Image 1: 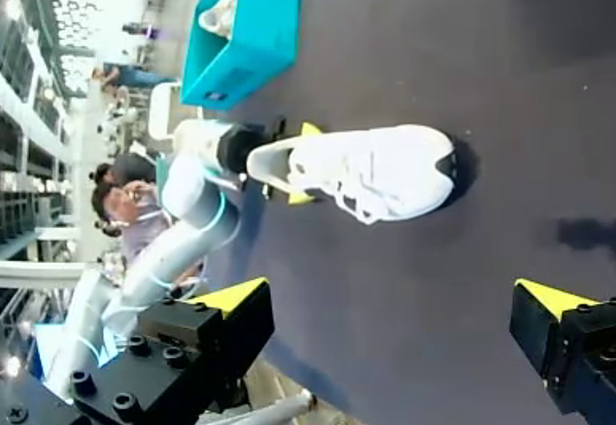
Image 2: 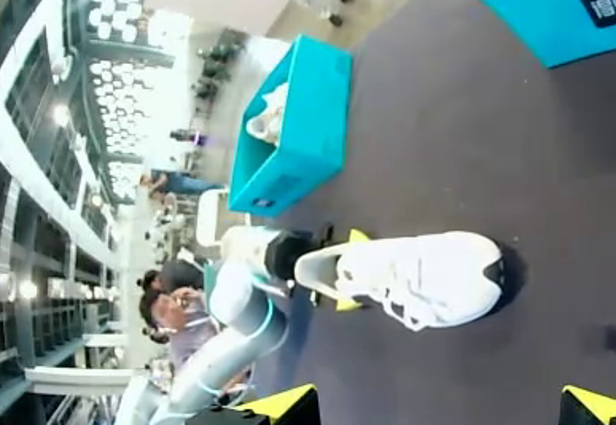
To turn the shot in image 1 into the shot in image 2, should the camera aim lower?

No

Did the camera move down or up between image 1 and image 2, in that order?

Up

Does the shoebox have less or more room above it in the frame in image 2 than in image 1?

More

